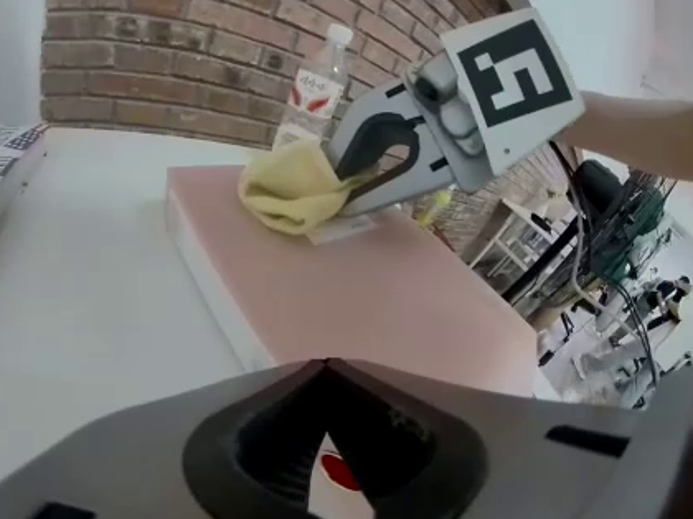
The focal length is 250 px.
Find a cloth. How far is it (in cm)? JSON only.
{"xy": [291, 190], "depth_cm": 18.3}
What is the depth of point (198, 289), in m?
0.181
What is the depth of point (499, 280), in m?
2.210
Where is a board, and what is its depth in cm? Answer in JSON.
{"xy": [377, 287], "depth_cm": 17.1}
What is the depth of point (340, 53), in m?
0.285
